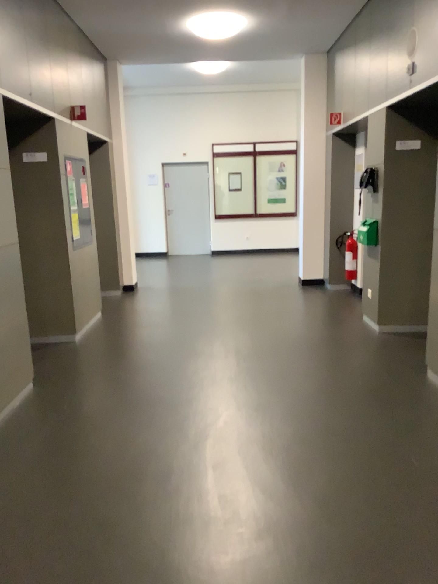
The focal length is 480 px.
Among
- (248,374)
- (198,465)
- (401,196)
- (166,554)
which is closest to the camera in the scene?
(166,554)

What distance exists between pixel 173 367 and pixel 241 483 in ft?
5.47

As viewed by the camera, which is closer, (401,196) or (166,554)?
(166,554)

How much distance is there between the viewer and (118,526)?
2074 millimetres

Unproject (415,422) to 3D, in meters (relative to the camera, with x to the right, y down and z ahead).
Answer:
(1.19, 0.81, 2.93)

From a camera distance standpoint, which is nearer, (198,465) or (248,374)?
(198,465)

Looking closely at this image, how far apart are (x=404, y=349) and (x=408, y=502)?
2.23 m

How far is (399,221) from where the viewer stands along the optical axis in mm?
4496

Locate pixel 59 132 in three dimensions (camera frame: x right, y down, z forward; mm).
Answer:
(-1498, -1473, 4473)

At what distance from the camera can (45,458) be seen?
2.62 meters

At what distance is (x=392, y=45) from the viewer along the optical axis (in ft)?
13.2

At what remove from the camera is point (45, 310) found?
4.60 m

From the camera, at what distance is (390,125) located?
4.39 meters

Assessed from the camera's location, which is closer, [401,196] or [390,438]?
[390,438]

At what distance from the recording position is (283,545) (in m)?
1.94

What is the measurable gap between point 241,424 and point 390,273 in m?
2.43

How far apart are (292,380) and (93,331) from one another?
235cm

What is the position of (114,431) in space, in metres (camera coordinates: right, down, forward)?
(-0.64, 0.85, 2.90)

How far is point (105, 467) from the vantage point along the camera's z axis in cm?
252

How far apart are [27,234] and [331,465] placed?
11.0 ft

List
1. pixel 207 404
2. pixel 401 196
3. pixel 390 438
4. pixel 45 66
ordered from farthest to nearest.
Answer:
pixel 401 196 > pixel 45 66 > pixel 207 404 > pixel 390 438

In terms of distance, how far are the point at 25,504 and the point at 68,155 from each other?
3.50m

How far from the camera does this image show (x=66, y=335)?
4.73 metres
